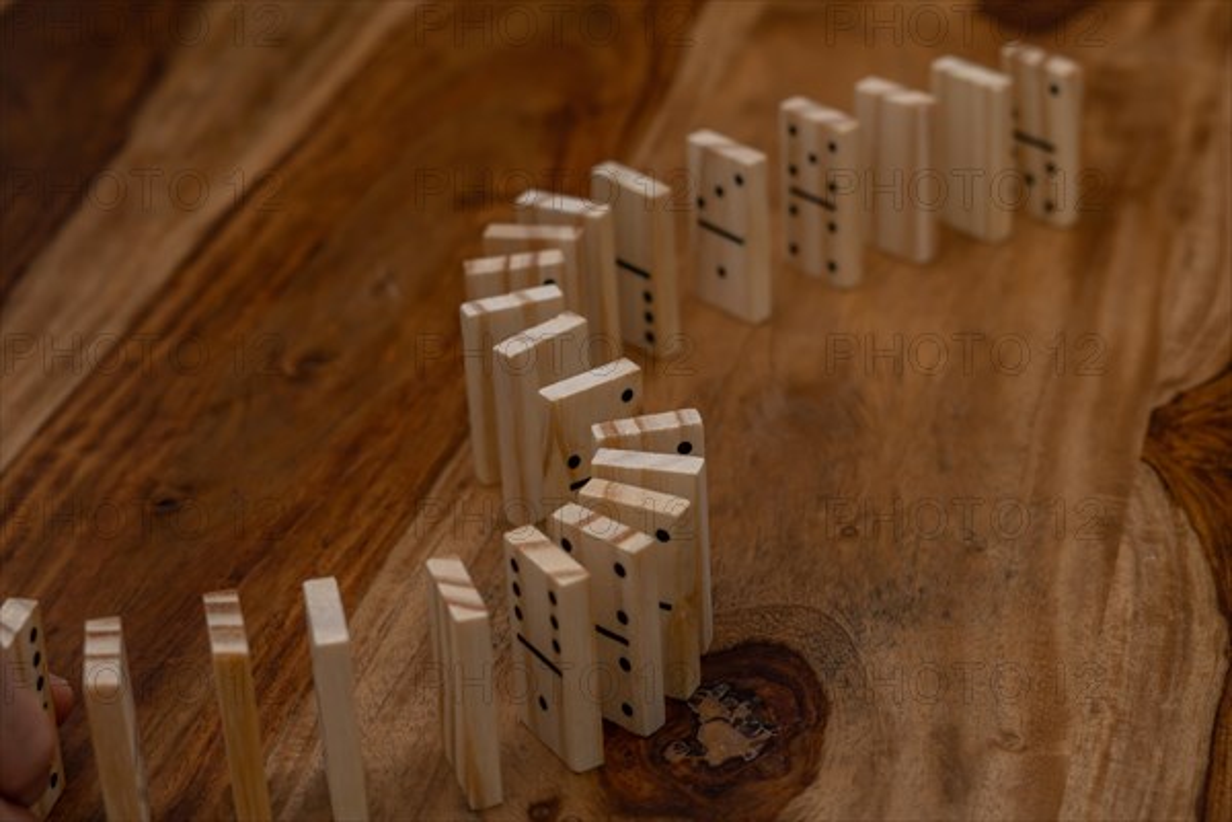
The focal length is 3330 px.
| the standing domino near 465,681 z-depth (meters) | 0.634 |
